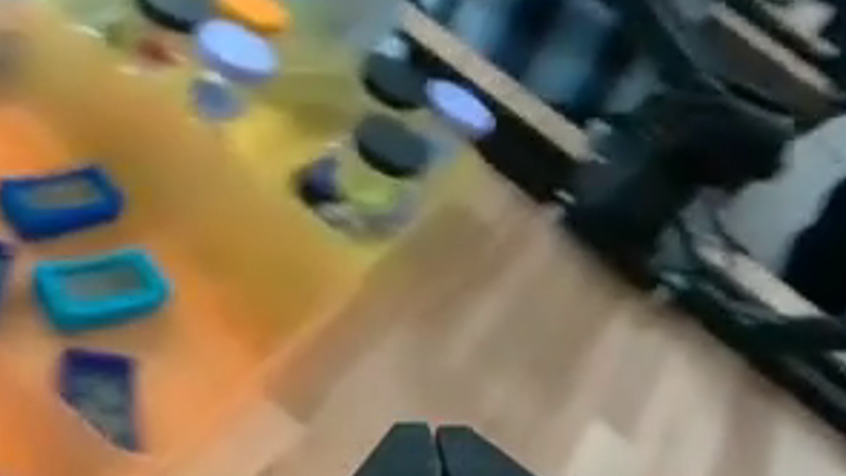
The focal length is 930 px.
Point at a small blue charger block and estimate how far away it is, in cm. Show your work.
Pixel: (96, 293)
Endpoints: (39, 300), (164, 280)
Span in pixels = √((164 - 39)² + (300 - 280)²) = 127 px
True span ≈ 6.3 cm
Depth = focal length · true span / span in pixels = 930 · 6.3 / 127 = 46.1 cm
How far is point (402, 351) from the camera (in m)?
0.553
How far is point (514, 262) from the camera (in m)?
0.683
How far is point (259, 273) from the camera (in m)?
0.503
